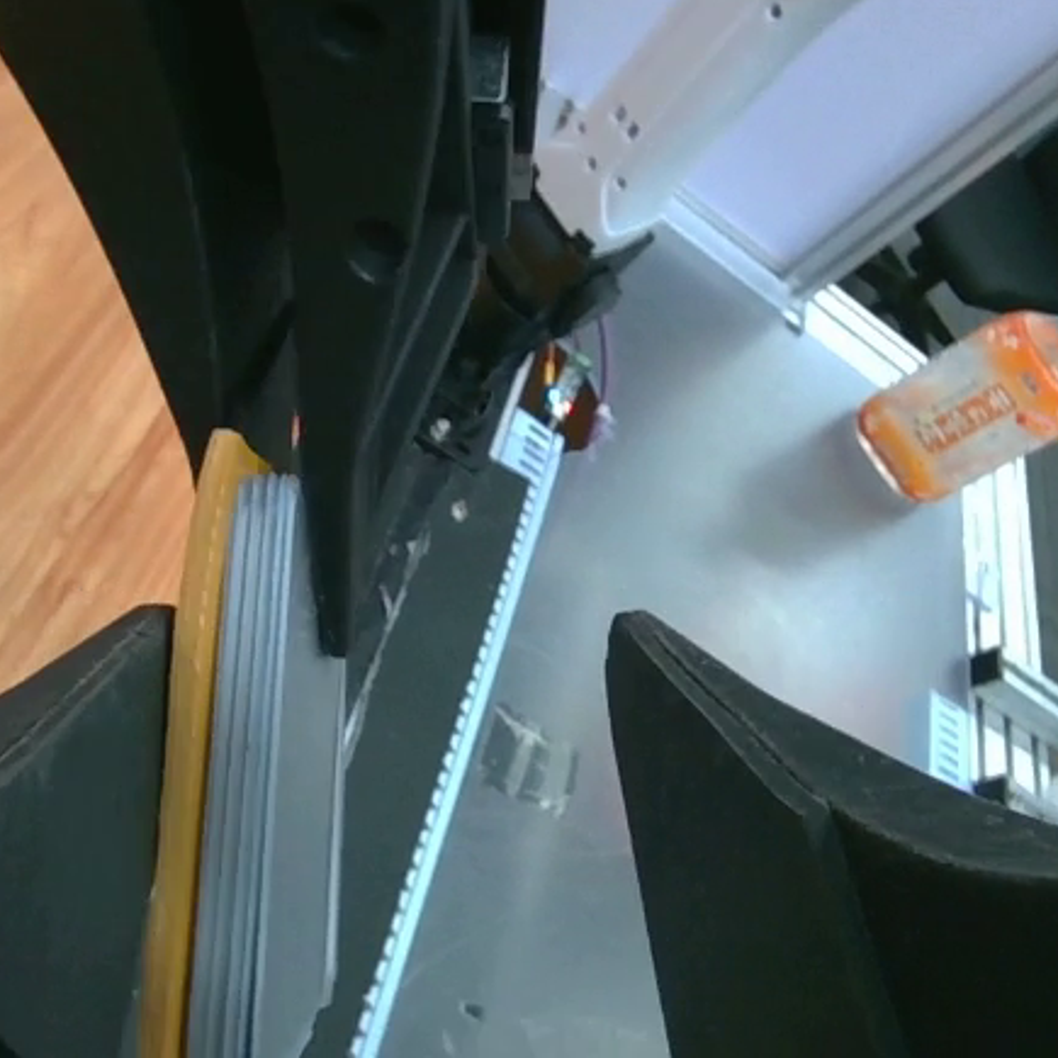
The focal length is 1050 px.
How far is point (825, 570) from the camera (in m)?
0.760
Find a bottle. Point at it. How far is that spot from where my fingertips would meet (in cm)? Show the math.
Where the fingertips would meet: at (388, 616), depth ≈ 14.9 cm
Bottle: at (1000, 395), depth ≈ 75.4 cm
Ahead = object depth − fingertip depth = 75.4 − 14.9 = 60.5 cm
Right of the fingertips ≈ 44.0 cm
Down from the fingertips ≈ -8.3 cm
Total distance = √(ahead² + right² + down²) = √(60.5² + 44.0² + (-8.3)²) = 75.3 cm
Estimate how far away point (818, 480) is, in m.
0.807
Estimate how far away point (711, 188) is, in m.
0.886
